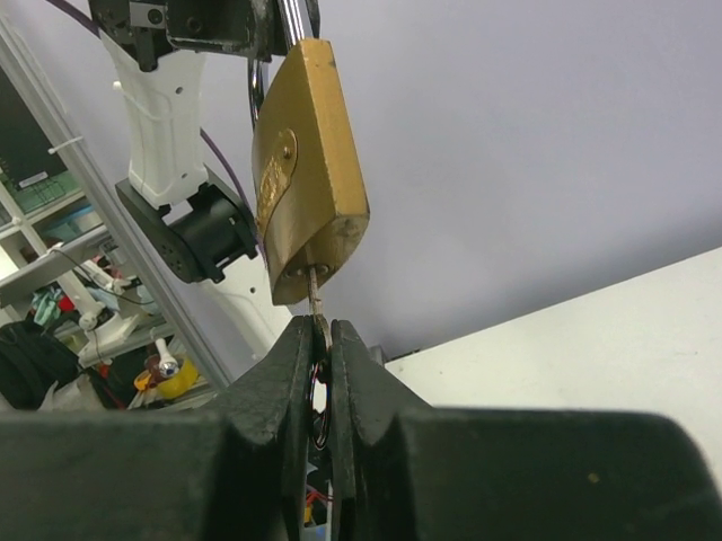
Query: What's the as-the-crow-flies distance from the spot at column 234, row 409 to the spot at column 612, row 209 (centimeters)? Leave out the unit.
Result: 83.1
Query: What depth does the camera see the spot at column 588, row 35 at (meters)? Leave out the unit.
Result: 0.683
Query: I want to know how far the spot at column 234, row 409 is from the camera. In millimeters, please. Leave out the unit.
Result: 78
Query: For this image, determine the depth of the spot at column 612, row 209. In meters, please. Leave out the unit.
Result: 0.789
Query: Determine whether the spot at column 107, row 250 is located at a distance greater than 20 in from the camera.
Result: yep
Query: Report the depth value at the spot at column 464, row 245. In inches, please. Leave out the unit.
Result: 31.9
